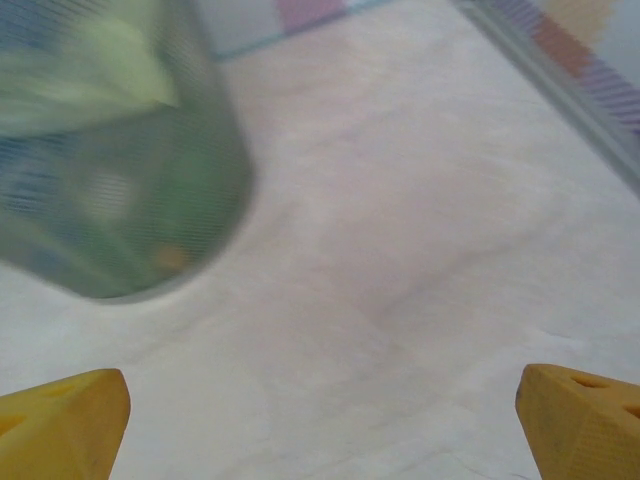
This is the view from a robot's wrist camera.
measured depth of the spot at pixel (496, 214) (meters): 0.299
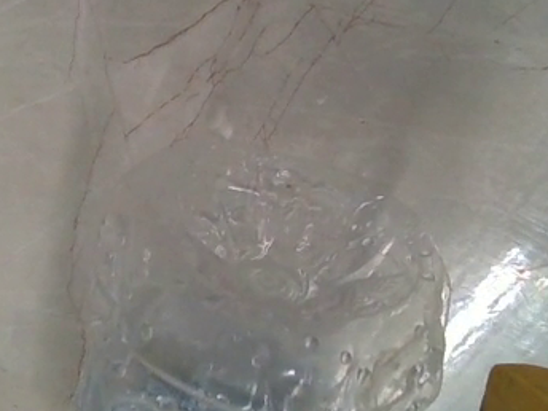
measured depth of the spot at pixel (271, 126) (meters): 0.131
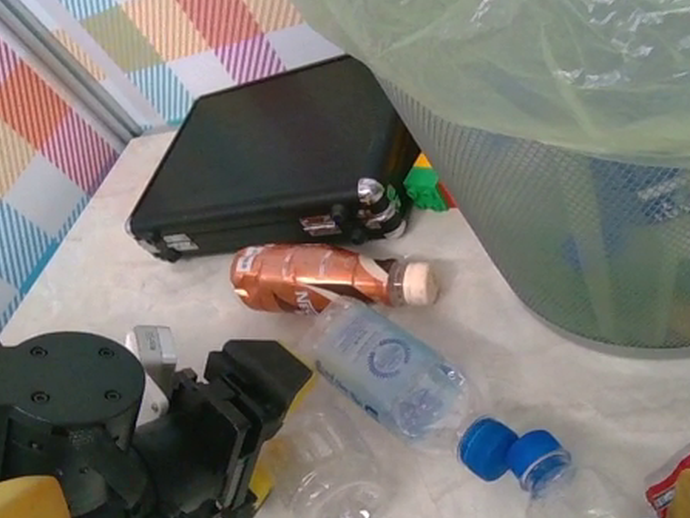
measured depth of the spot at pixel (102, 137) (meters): 0.939
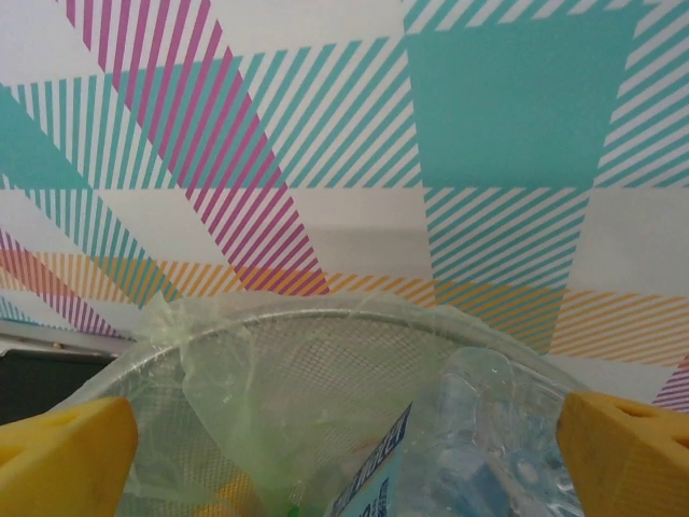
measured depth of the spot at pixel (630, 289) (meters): 0.265
